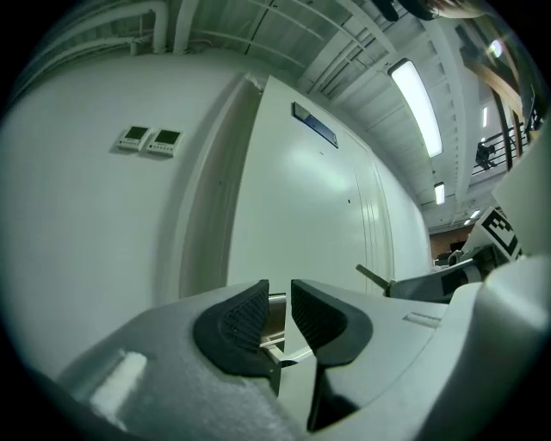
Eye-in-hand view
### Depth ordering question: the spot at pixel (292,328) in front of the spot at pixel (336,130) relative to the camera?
Yes.

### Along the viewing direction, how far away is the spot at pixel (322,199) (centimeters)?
~39.9 centimeters.

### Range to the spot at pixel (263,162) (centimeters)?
~30.9 centimeters.

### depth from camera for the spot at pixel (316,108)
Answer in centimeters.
~57.1 centimeters.

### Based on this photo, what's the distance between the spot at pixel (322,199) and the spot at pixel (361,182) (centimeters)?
~40.4 centimeters.

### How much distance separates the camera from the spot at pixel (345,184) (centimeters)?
~51.0 centimeters.

